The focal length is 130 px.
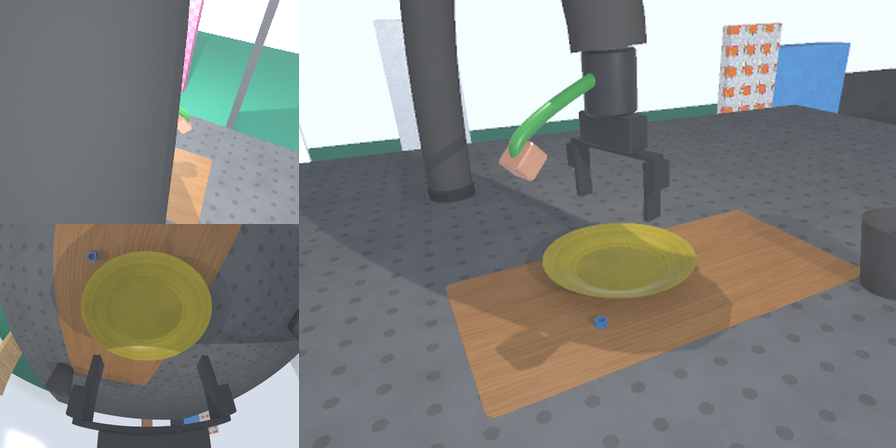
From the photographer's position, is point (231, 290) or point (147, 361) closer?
point (231, 290)

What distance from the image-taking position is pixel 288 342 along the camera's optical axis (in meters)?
0.25

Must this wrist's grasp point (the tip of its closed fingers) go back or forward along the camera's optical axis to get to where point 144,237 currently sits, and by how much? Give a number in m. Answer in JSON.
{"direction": "back", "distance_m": 0.020}

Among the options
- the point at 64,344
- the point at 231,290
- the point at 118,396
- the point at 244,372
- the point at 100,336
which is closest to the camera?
the point at 231,290

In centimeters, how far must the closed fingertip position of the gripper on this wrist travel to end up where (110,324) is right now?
10.1

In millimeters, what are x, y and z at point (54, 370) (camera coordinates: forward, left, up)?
(275, 264, -96)

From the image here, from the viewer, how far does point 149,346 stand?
0.759 feet

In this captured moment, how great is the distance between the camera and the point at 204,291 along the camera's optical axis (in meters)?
0.14

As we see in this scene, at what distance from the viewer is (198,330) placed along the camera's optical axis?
0.19 meters

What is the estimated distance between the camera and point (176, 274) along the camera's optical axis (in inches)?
5.31

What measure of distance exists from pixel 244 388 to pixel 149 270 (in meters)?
0.72

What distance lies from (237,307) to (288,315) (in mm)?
193

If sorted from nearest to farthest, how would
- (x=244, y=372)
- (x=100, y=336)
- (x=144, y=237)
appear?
(x=144, y=237), (x=100, y=336), (x=244, y=372)

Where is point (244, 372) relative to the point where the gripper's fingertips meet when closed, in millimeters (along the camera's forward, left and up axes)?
(227, -346, -107)

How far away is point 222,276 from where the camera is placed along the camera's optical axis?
14.5 cm

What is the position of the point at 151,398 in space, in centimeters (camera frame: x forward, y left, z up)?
(47.7, -0.9, -25.4)

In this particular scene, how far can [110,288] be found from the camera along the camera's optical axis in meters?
0.15

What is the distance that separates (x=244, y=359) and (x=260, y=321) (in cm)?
14.7

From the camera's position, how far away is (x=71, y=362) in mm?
296

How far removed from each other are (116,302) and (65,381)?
0.855ft

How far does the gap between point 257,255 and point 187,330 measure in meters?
0.17

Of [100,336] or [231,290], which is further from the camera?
[100,336]

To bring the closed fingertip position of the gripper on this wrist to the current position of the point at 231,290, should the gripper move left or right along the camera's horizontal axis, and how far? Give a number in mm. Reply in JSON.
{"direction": "right", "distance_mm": 123}

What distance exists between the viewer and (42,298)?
16.0 cm

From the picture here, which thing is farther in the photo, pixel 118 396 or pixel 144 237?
pixel 118 396

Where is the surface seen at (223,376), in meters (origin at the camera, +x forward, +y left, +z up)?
(0.362, -0.249, -0.135)

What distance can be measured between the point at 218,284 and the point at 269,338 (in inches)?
9.86
